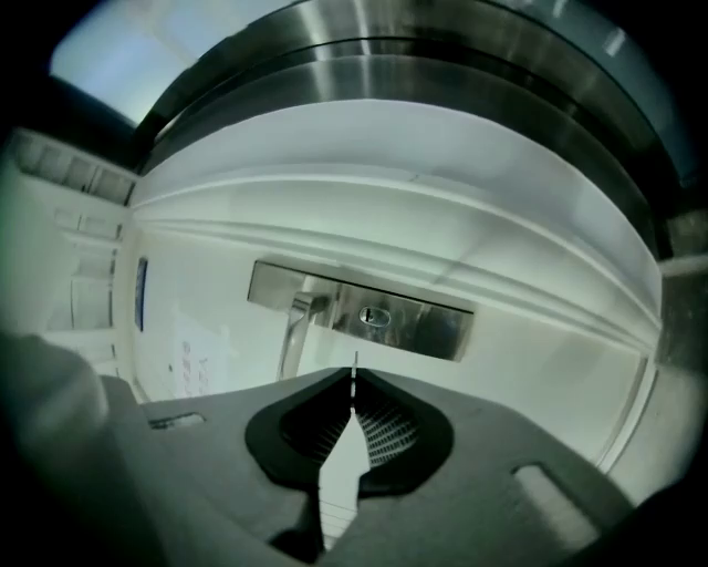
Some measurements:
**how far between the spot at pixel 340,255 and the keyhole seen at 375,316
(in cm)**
8.1

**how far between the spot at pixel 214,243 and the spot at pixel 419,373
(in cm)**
40.0

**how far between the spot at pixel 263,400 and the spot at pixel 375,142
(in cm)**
25.5

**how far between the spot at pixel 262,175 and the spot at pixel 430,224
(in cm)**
21.6

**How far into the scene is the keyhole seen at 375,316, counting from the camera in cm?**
19.1

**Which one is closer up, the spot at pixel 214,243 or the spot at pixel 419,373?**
spot at pixel 419,373

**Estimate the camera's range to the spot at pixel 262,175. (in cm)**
18.2

